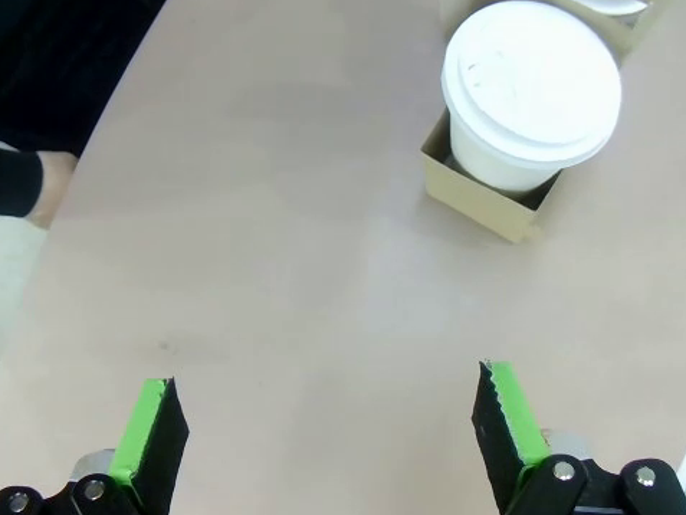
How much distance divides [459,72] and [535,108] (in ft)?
0.128

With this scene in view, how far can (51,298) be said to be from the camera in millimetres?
449

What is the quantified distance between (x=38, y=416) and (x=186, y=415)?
17.0 cm

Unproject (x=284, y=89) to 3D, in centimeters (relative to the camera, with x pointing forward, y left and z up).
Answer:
(44.0, 5.1, 14.7)

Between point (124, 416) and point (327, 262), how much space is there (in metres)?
0.227

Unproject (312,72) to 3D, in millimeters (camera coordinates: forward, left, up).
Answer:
(438, 26, 162)

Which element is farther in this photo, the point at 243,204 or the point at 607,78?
the point at 243,204

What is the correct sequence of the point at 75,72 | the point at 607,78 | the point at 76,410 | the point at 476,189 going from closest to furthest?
the point at 607,78
the point at 476,189
the point at 76,410
the point at 75,72

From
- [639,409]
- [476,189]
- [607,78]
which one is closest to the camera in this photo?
[607,78]

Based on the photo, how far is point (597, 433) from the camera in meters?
0.356

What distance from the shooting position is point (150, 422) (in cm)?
11.8

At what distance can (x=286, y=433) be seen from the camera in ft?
1.297

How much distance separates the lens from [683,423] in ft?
1.126

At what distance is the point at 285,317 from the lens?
41.0 centimetres

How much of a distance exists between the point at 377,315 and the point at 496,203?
13.1 centimetres

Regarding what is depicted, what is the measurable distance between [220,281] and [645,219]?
35.3cm

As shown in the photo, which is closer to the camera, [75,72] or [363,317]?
[363,317]

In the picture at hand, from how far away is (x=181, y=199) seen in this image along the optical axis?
1.444ft

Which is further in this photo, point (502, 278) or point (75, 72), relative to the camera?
point (75, 72)

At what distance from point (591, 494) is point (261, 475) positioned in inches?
13.76

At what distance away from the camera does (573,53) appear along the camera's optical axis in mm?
213

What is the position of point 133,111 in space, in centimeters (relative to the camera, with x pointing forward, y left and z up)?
(46.4, 20.3, 14.2)

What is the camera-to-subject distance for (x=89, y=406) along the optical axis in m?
0.426
